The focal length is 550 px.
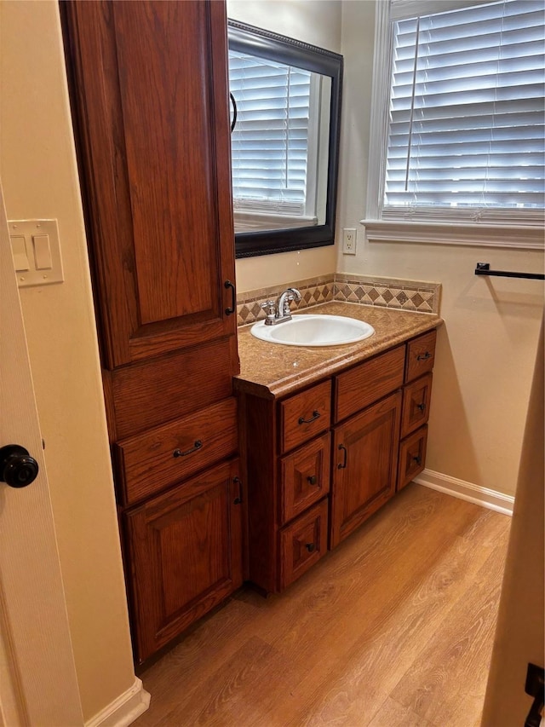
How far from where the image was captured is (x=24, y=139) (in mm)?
999

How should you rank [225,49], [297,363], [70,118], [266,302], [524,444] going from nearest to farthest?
[524,444]
[70,118]
[225,49]
[297,363]
[266,302]

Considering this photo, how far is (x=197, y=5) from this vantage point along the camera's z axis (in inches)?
50.3

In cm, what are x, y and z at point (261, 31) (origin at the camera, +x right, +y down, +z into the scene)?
(-4, -118, 196)

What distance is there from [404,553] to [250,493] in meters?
0.78

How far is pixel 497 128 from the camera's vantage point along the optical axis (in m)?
2.07

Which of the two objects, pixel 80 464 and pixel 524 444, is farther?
pixel 80 464

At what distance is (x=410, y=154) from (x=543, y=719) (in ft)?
6.74

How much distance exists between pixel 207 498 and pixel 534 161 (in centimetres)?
167

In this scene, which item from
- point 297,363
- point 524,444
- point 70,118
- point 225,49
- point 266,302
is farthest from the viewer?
point 266,302

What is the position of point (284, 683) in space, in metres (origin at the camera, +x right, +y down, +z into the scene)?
(0.04, 0.93, 1.60)

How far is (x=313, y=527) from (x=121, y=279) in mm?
1117

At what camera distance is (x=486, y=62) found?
204 centimetres

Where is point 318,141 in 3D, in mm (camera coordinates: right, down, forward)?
(197, -944, 2340)

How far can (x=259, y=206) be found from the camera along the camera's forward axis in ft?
7.06

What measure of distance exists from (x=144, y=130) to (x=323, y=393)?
93cm

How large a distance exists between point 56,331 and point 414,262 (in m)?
1.70

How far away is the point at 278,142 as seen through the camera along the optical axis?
7.06 ft

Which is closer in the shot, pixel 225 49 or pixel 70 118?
pixel 70 118

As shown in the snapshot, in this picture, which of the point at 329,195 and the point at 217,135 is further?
the point at 329,195

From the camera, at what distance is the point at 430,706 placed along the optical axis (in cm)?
153

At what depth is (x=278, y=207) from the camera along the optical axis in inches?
88.4

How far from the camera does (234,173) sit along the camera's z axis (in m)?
2.01
